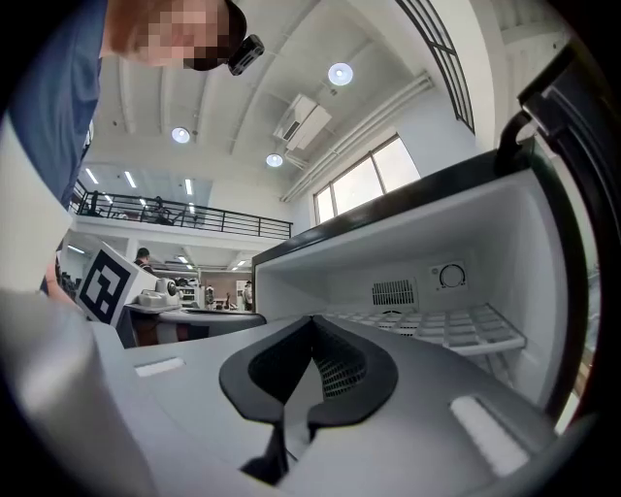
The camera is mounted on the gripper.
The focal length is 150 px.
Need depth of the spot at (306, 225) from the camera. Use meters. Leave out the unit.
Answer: 4.912
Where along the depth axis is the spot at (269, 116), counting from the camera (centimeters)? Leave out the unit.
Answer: 319.5
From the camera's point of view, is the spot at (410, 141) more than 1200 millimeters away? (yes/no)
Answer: yes
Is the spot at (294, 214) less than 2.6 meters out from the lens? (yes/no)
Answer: no
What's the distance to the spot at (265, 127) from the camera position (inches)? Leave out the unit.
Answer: 138.0
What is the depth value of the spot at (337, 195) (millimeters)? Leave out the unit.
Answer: 4456
